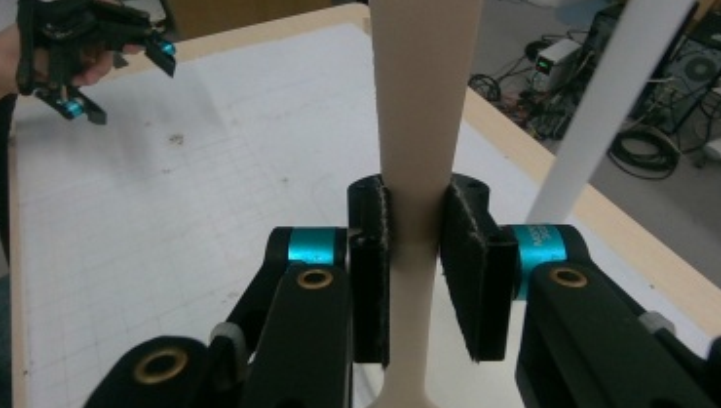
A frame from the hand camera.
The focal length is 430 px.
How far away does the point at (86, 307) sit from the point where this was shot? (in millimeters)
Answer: 375 millimeters.
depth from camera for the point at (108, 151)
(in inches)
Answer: 20 inches.
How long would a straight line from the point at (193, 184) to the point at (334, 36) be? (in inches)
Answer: 14 inches.
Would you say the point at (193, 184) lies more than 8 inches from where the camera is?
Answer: Yes.
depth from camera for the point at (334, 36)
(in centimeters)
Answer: 69 centimeters.
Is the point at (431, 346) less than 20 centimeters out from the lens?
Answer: No.
